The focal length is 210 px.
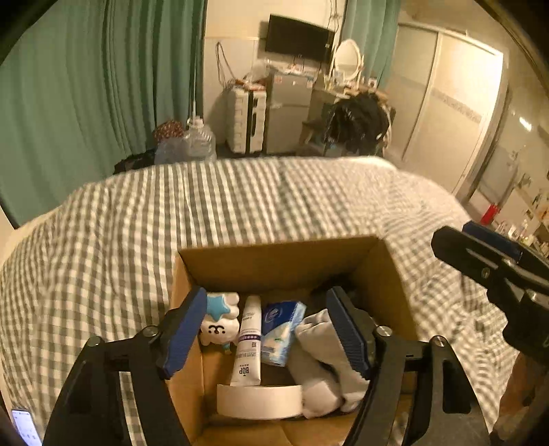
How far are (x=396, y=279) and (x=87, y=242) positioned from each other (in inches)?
14.34

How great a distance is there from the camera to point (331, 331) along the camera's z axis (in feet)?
0.54

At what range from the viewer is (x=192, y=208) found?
0.33m

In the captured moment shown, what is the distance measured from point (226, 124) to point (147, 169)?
1.67m

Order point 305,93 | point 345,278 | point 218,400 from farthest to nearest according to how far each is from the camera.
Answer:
point 305,93 → point 345,278 → point 218,400

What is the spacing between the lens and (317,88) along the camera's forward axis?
1.72m

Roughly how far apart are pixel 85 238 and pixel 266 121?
70.20 inches

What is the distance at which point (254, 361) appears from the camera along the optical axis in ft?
0.58

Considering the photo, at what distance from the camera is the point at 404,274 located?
0.896 ft

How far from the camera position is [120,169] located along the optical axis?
1.52 m

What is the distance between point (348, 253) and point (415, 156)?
8.554 ft

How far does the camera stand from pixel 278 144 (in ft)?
6.07

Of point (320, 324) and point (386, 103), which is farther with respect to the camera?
point (386, 103)

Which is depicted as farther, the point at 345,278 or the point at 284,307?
the point at 345,278

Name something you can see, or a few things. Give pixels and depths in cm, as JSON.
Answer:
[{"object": "bed", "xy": [137, 240], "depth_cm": 24.4}]

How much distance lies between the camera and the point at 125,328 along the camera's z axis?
185 mm

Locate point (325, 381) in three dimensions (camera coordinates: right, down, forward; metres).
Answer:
(0.060, 0.148, 0.171)

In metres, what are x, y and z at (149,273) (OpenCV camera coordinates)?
(-0.147, 0.048, 0.233)
